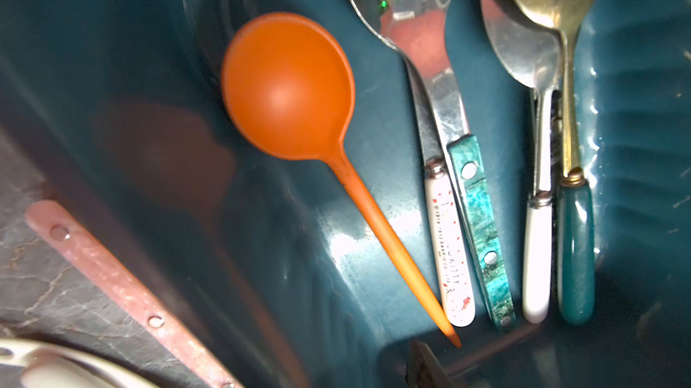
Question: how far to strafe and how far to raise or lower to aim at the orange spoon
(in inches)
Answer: 0.8 left and 3.2 up

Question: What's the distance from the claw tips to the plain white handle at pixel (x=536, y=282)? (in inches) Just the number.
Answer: 4.0

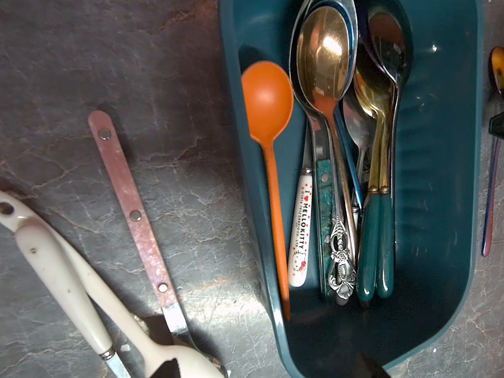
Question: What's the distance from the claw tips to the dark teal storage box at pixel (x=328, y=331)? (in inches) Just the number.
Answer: 5.0

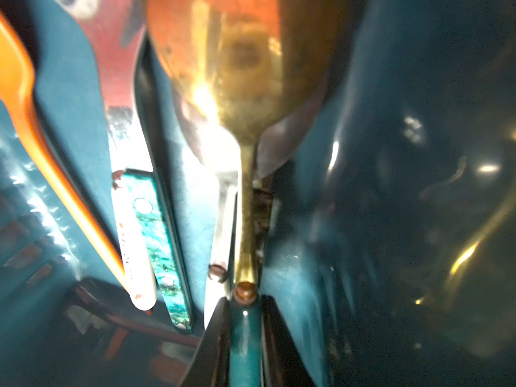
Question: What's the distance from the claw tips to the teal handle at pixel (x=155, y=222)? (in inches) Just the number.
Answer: 2.0

